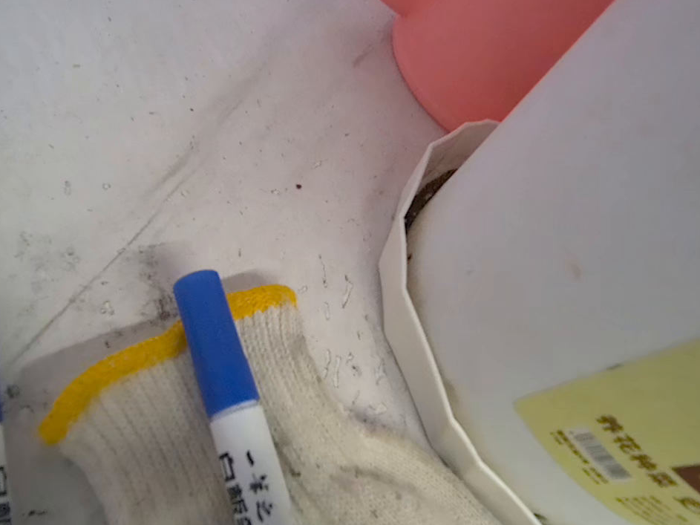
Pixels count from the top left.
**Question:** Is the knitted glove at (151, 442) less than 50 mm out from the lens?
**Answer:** Nope

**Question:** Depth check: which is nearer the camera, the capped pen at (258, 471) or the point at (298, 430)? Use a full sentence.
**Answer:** Comparing the capped pen at (258, 471) with the point at (298, 430), the nearer to the camera is the capped pen at (258, 471).

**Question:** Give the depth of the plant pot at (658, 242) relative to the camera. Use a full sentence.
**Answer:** Looking through the camera, the plant pot at (658, 242) is about 102 mm away.

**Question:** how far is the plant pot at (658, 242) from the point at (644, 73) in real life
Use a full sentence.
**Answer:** A string stretched from the point at (644, 73) to the plant pot at (658, 242) would measure 30 mm.

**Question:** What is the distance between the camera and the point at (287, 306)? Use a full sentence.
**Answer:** The point at (287, 306) has a depth from the camera of 147 mm.

